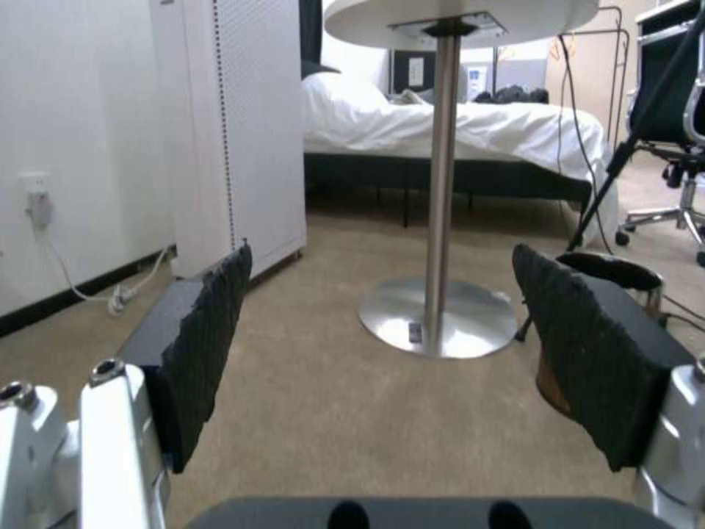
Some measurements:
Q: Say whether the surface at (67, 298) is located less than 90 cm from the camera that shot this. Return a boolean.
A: False
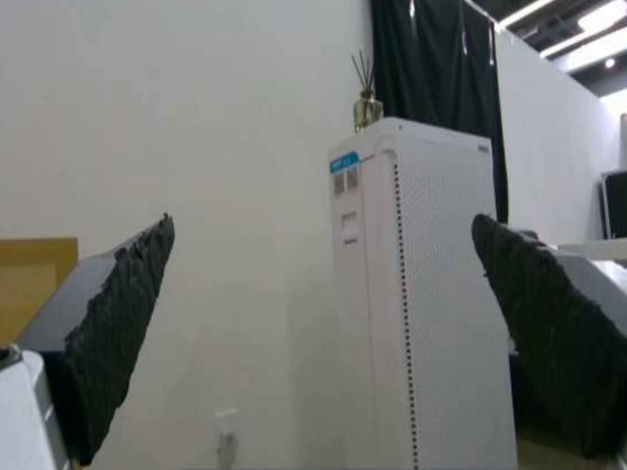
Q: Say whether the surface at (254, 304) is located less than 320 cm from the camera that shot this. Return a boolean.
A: True
